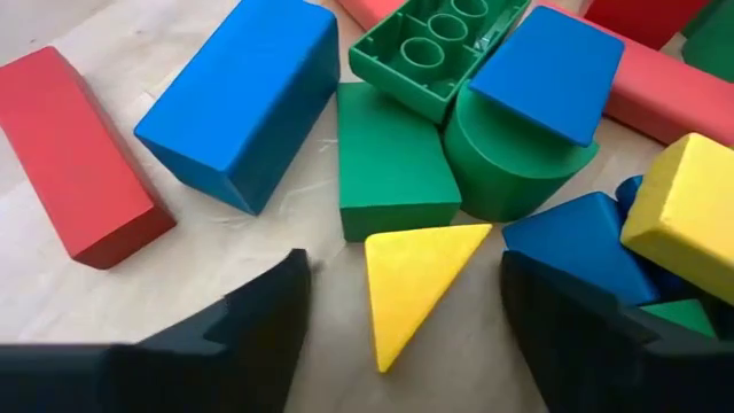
Operator: how much do we shift the wrist sideways to center the fingers on the green block located at column 390, row 161
Robot: I'd say 0.005 m to the left.
Operator: Is the long blue block located at column 241, row 98 or the yellow triangular block located at column 416, row 279 nearer my end effector?
Robot: That would be the yellow triangular block.
Operator: Across and up/down, how far is the long red block located at column 80, row 155 from where the TCP is pointing?
Robot: Adjust 0.092 m to the left and 0.034 m up.
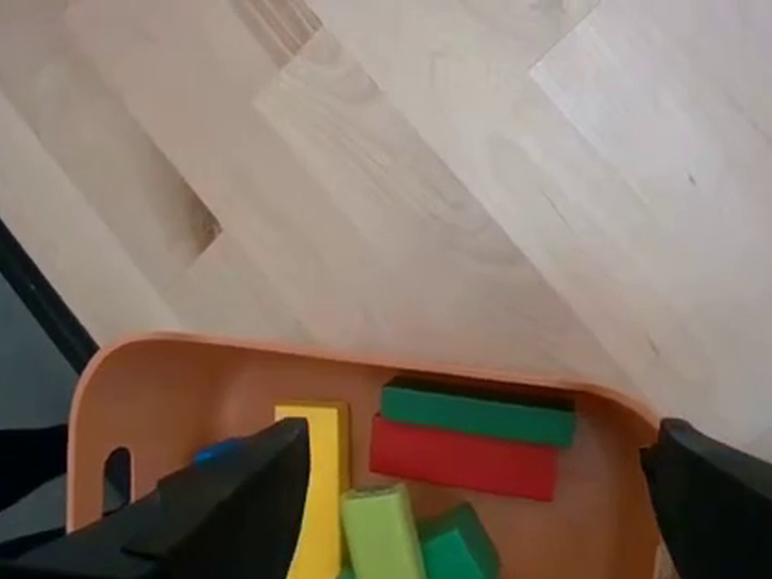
Operator: how much do we shift the wrist sideways to center the fingers on the orange tray located at column 168, row 395
Robot: I'd say 0.116 m to the left.
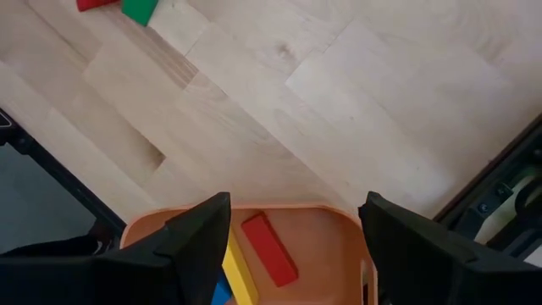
Operator: how much do we shift the wrist sideways to center the fingers on the red block
Robot: I'd say 0.014 m to the left.
